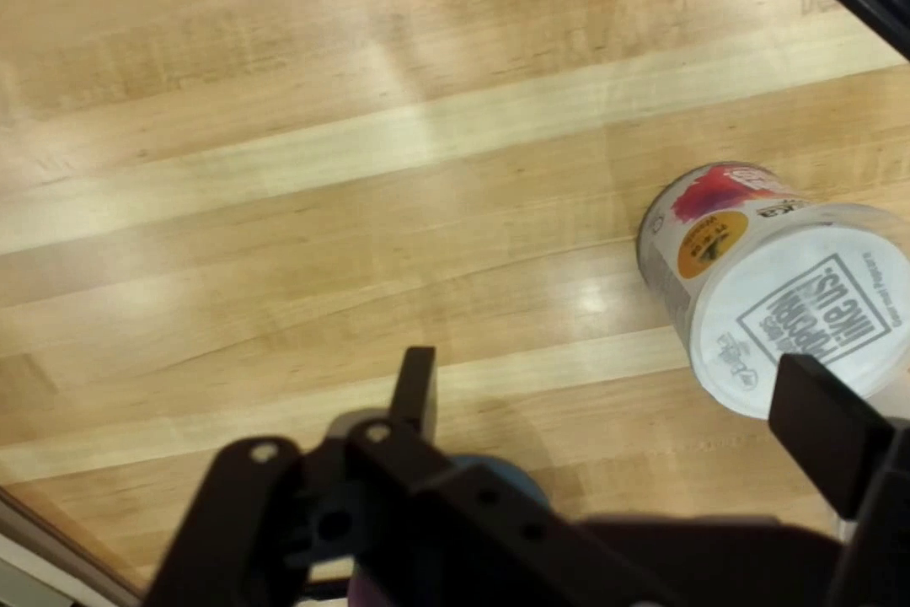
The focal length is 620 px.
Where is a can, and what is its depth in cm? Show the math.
Position in the image: (780, 272)
Opposite edges: (740, 413), (815, 204)
Apparent size = √((815 - 740)² + (413 - 204)²) = 222 px
Actual size ≈ 7.6 cm
Depth = focal length × actual size / apparent size = 620 × 7.6 / 222 = 21.2 cm
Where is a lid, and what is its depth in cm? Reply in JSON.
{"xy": [814, 293], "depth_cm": 20.4}
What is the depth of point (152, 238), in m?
0.293
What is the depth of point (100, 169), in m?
0.277
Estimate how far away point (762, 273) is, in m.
0.200
